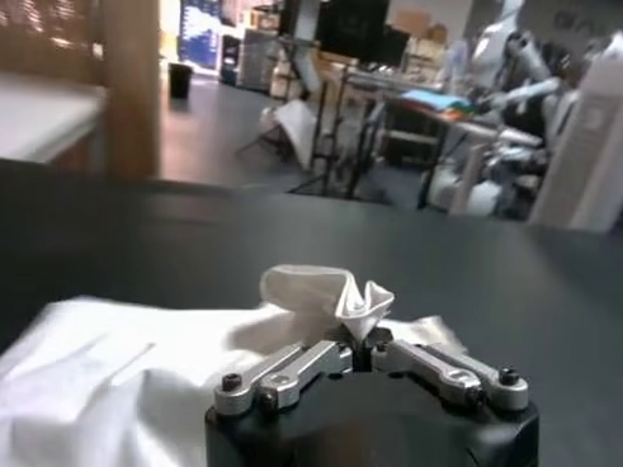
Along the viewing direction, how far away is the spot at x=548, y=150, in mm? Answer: 1701 mm.
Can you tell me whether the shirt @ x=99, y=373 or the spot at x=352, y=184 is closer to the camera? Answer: Closer: the shirt @ x=99, y=373
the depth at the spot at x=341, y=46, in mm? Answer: 2142 mm from the camera.
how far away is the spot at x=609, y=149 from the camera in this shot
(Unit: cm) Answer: Looks like 120.5 cm.
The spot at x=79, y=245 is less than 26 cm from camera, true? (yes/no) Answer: No.
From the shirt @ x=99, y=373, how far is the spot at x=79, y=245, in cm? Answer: Roughly 19.7 cm.
